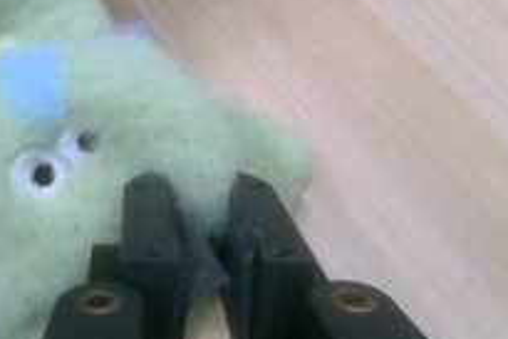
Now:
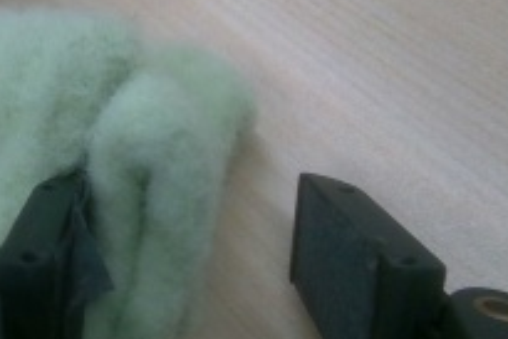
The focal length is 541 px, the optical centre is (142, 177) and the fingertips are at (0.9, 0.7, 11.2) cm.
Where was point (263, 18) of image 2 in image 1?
[323, 115]
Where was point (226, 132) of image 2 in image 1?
[295, 186]
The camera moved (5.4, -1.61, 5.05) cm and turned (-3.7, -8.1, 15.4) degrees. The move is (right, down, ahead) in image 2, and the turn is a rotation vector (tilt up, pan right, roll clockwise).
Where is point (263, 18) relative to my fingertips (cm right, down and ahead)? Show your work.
Same point in image 1: (323, 115)
Lens distortion: small
Corrected for the turn = (323, 115) rotated by (3.7, 8.1, -15.4) degrees = (385, 15)
Parallax in x = 385 − 263 = 122 px
Pixels from centre = 385 − 142 = 243 px
Depth = (focal length × move right − pixels from centre × move ahead) / parallax = (541 × 5.4 − 243 × 5.05) / 122 = (2921.4 − 1227.15) / 122 = 1694.25 / 122 = 13.9 cm
Right of the camera = (x − centre x) × depth / focal length = (263 − 142) × 13.9 / 541 = 3.1 cm
Down from the camera = (y − centre y) × depth / focal length = (18 − 177) × 13.9 / 541 = -4.1 cm
Offset = (right, down, depth) − fingertips = (3.1, -4.1, 13.9) − (0.9, 0.7, 11.2) = (2.2, -4.8, 2.7) cm
Between the fingers? no
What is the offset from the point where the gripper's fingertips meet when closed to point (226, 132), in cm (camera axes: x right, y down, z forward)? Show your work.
Same point in image 1: (295, 186)
Lens distortion: small
Corrected for the turn = (295, 186) rotated by (3.7, 8.1, -15.4) degrees = (373, 97)
Parallax in x = 373 − 226 = 147 px
Pixels from centre = 373 − 142 = 231 px
Depth = (focal length × move right − pixels from centre × move ahead) / parallax = (541 × 5.4 − 231 × 5.05) / 147 = (2921.4 − 1166.55) / 147 = 1754.85 / 147 = 11.9 cm
Right of the camera = (x − centre x) × depth / focal length = (226 − 142) × 11.9 / 541 = 1.8 cm
Down from the camera = (y − centre y) × depth / focal length = (132 − 177) × 11.9 / 541 = -1.0 cm
Offset = (right, down, depth) − fingertips = (1.8, -1.0, 11.9) − (0.9, 0.7, 11.2) = (0.9, -1.7, 0.7) cm
Between the fingers? maybe
